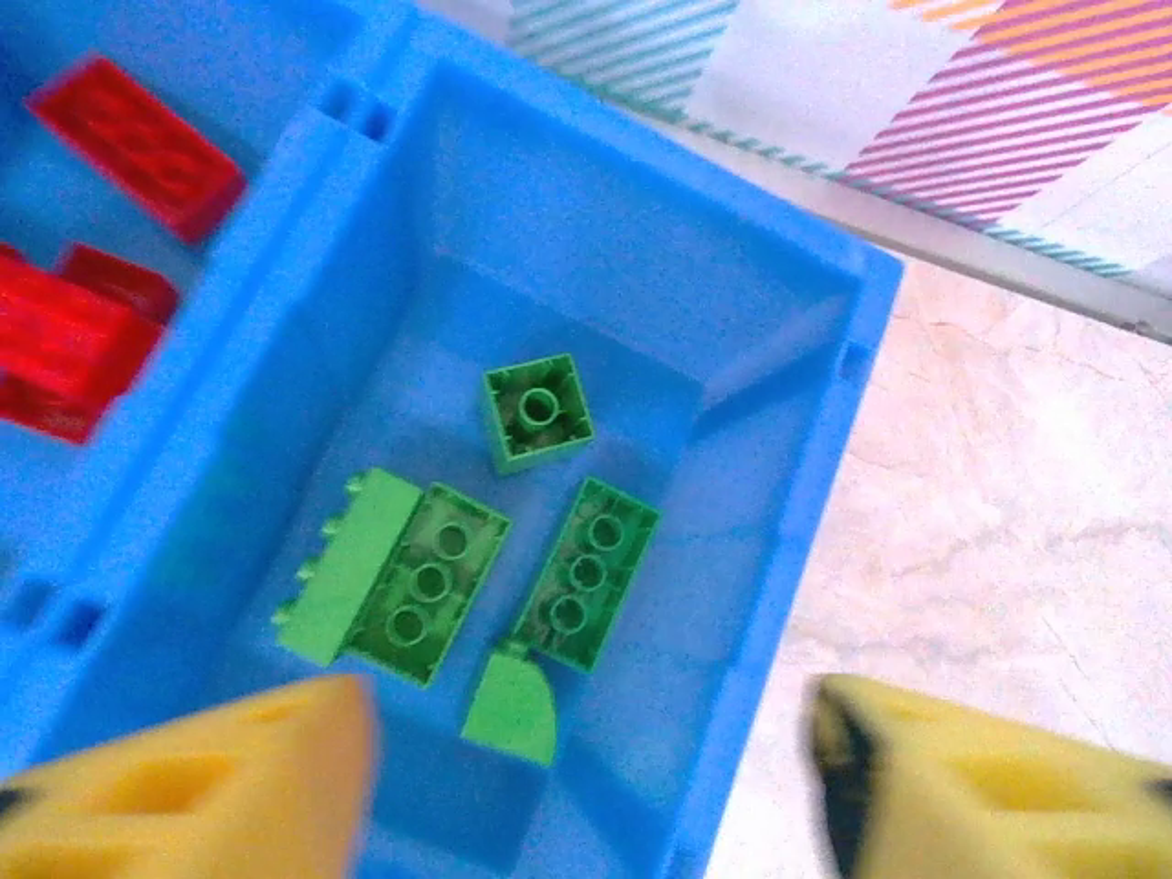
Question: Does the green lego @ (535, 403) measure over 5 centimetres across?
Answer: no

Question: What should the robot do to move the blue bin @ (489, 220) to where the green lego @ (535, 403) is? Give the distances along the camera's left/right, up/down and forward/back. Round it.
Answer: right 2 centimetres; down 6 centimetres; forward 0 centimetres

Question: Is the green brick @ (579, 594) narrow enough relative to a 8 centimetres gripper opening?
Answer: yes

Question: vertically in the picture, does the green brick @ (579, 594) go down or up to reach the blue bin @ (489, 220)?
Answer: up

